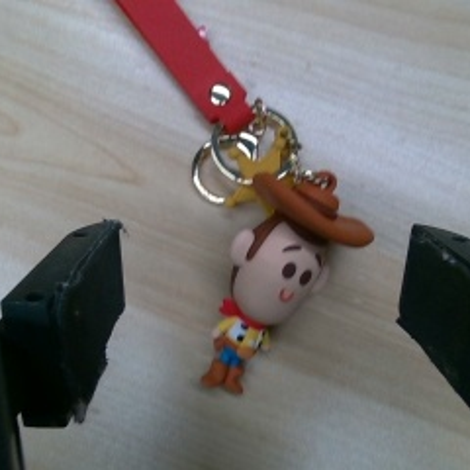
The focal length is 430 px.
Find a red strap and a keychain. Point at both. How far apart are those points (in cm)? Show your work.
Red strap: at (165, 26), depth ≈ 14.9 cm
Keychain: at (281, 249), depth ≈ 12.4 cm
Offset in the image plane ≈ 8.6 cm
Depth offset = 14.9 − 12.4 = 2.5 cm
Distance = √(offset in the image plane² + depth offset²) = √(8.6² + 2.5²) = 9.0 cm
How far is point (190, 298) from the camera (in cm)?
14.7
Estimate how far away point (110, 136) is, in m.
0.153
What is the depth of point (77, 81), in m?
0.156
